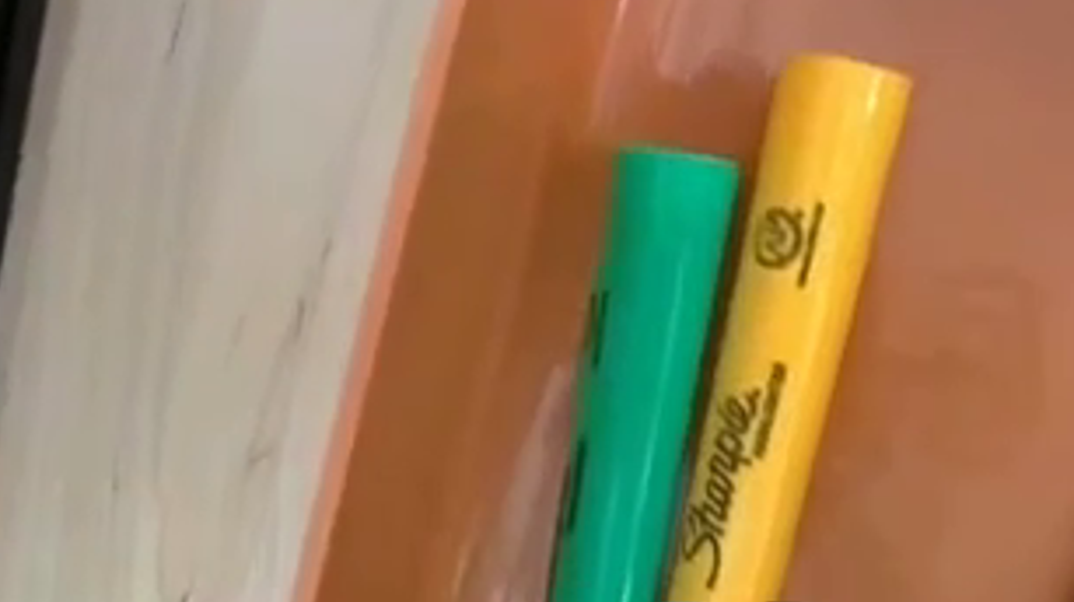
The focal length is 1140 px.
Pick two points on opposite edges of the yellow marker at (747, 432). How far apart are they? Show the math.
Physical span: about 1.7 cm
Edge pixels: (705, 422), (813, 450)
Span in pixels = sqrt((813 - 705)^2 + (450 - 422)^2) = 112 px
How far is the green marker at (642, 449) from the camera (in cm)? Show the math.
Physical span: about 1.6 cm
Edge pixels: (575, 437), (682, 457)
Span in pixels = sqrt((682 - 575)^2 + (457 - 437)^2) = 109 px
Distance = focal length * physical span / span in pixels = 1140 * 1.6 / 109 = 16.7 cm
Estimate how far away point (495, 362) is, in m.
0.17
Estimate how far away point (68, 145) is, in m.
0.18
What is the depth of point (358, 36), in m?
0.17
